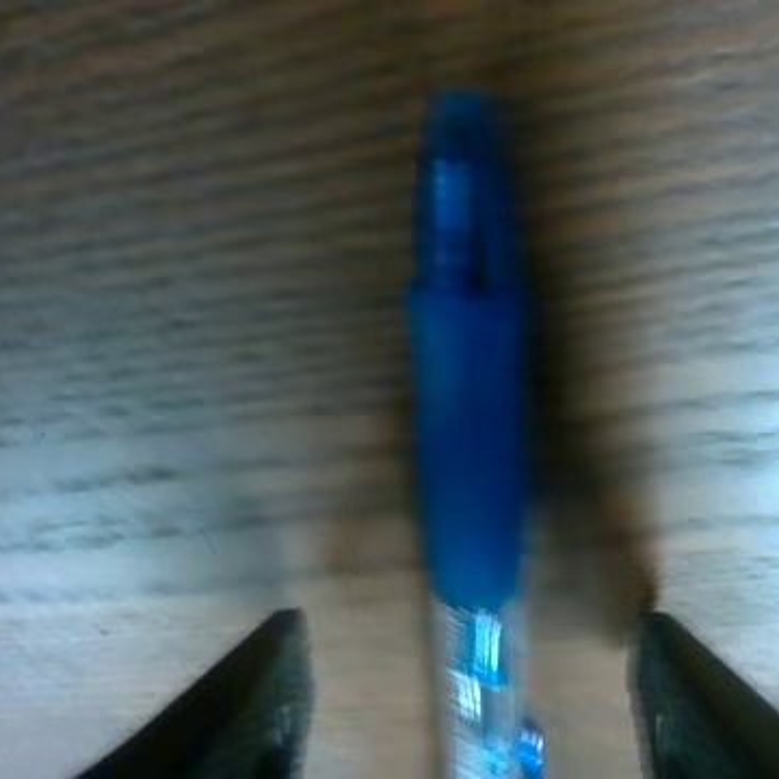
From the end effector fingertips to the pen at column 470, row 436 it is 3.7 cm.
